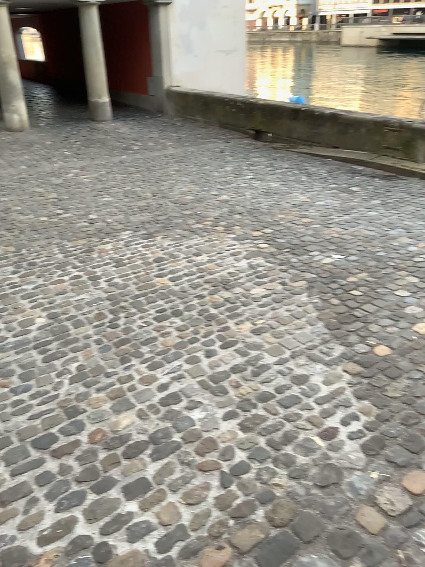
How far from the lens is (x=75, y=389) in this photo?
7.41 feet

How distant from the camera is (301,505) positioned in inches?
66.4

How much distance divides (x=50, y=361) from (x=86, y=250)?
59.3 inches

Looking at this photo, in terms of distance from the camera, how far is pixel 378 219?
4516mm

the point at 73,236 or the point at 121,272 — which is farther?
the point at 73,236

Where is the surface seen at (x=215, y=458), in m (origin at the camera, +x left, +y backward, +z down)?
(-0.01, -1.88, 0.70)

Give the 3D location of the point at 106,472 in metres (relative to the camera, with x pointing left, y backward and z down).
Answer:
(0.41, -1.83, 0.74)

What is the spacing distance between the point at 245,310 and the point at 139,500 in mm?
1467

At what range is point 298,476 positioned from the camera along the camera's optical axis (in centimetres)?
180

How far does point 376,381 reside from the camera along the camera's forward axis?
232cm

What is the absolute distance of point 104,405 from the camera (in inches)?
85.4

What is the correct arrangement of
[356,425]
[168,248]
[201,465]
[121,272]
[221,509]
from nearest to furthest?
[221,509]
[201,465]
[356,425]
[121,272]
[168,248]

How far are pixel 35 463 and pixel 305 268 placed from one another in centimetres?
231

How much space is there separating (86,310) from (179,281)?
2.27 feet

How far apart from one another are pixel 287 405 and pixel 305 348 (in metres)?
0.50

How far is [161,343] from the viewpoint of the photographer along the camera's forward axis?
2.62 metres

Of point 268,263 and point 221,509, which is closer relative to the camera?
point 221,509

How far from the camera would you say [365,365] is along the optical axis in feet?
7.99

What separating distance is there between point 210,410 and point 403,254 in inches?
92.4

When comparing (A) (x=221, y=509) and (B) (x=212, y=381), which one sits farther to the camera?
(B) (x=212, y=381)

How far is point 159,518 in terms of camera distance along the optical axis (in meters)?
1.65

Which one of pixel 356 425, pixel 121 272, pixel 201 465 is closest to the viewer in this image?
pixel 201 465

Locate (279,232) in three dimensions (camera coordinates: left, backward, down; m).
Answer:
(-0.58, -4.20, -0.44)
